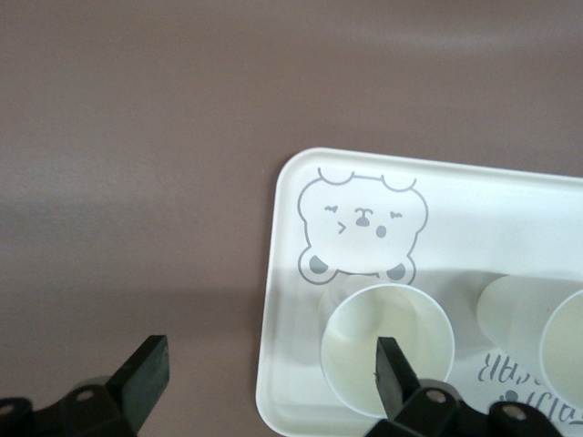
[request] With 18 cm more along my pointing direction, would I still be short of the tray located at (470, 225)?
A: No
B: Yes
[reply] A: No
[request] how far till the fingertips are even with the cup located at (363, 309)
A: 22.3 cm
B: 31.7 cm
C: 15.7 cm
D: 11.1 cm
[reply] D: 11.1 cm
[request] By how much, and which way, is the tray off to the side of the gripper?
A: 15.1 cm left
B: 15.1 cm right
[reply] B: 15.1 cm right
[request] does the gripper's pointing line pass within 3 cm of the cup located at (363, 309)
A: No
B: Yes
[reply] A: No
